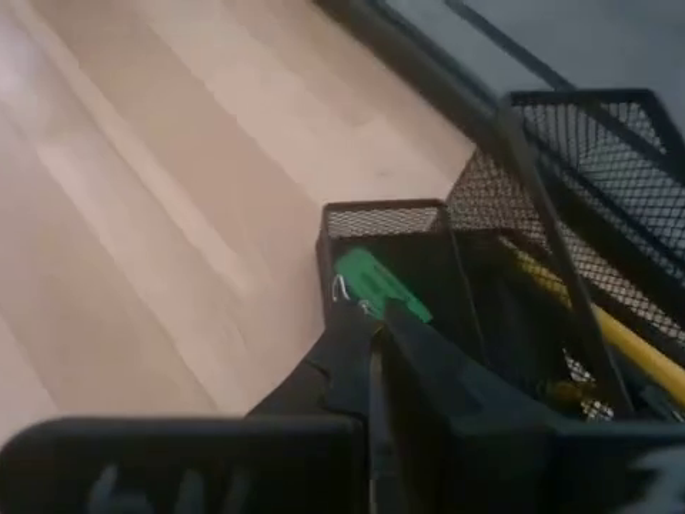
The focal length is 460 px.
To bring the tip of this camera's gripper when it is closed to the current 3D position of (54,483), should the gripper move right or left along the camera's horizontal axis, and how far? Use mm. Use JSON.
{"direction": "left", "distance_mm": 28}

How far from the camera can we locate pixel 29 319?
0.188m

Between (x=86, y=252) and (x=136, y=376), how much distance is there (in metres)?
0.063

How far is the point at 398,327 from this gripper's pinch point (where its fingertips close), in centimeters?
1.8

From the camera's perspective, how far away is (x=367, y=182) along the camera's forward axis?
243 mm

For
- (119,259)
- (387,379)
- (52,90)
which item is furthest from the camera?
(52,90)

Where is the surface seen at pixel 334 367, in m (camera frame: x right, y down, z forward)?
(-0.001, 0.017, 0.073)

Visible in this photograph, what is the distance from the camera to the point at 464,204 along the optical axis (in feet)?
0.625

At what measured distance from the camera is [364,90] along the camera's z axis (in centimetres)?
27.1

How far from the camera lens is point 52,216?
20.9cm

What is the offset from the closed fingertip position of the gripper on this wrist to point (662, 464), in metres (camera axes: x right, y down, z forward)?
(0.018, -0.002, -0.074)

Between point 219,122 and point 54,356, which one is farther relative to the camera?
point 219,122

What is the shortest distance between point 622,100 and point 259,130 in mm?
167

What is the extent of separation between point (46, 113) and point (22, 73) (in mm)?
33

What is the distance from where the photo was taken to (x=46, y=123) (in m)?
0.230

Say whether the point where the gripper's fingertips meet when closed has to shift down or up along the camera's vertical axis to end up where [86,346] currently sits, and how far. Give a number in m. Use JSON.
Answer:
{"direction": "down", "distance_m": 0.019}

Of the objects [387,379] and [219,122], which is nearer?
[387,379]

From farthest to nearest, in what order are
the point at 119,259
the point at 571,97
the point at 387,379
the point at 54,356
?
the point at 119,259 > the point at 54,356 > the point at 571,97 > the point at 387,379

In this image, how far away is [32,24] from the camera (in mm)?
257

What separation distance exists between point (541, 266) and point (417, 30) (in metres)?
0.177

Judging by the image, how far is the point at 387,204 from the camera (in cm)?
19.5

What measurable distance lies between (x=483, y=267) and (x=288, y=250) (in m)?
0.088

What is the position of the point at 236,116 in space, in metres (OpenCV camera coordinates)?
(-0.058, -0.077, 0.250)

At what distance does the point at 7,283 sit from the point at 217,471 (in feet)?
0.684

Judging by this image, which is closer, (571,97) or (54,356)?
(571,97)

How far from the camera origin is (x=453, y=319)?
18.9 centimetres

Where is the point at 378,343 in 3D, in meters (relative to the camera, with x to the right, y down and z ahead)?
(0.007, 0.017, 0.093)
